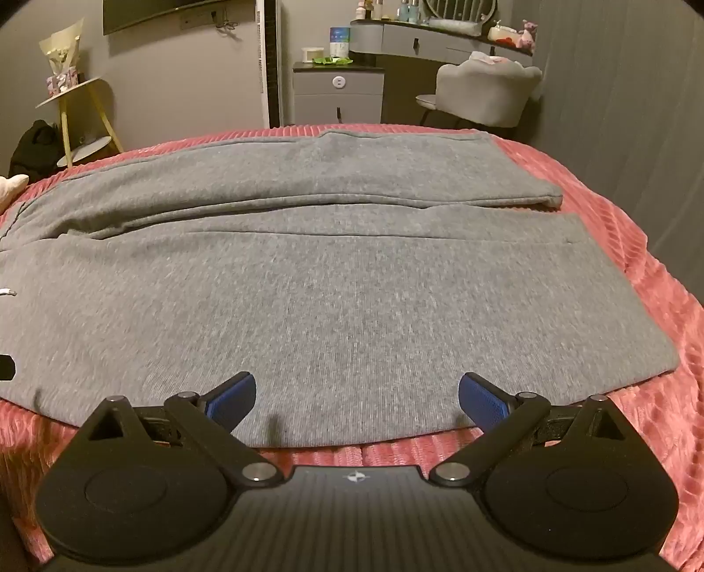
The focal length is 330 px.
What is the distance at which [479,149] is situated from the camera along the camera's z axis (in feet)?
1.62

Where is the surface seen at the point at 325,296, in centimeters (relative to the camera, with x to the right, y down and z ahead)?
(-2.7, -0.2, 24.9)

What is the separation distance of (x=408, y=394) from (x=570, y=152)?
1491 mm

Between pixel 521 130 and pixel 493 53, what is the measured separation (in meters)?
0.45

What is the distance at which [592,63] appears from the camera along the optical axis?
2.755 ft

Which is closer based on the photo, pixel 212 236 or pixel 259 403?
pixel 259 403

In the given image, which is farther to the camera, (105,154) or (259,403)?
(105,154)

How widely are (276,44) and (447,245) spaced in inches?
63.79

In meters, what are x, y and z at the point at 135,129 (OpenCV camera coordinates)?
(-1.475, -1.112, 1.557)

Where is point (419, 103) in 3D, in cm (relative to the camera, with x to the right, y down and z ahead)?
(28.2, -96.4, 140.0)

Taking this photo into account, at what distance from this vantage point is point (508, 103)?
1.16 m

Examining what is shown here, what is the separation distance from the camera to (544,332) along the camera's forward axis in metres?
0.23

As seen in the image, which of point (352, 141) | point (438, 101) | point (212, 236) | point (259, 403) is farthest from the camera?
point (438, 101)

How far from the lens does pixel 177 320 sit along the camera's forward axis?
0.732ft

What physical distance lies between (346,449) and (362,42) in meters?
1.67

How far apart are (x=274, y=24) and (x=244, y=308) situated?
65.73 inches

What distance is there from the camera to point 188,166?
380 mm

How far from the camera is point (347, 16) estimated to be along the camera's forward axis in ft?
4.23

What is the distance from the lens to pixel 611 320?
24.5 cm

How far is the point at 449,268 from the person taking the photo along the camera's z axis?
28.1 centimetres

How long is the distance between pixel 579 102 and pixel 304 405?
5.142 feet

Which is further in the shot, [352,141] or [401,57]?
[401,57]

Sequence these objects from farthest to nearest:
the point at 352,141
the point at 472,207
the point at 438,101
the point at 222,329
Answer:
the point at 438,101 → the point at 352,141 → the point at 472,207 → the point at 222,329
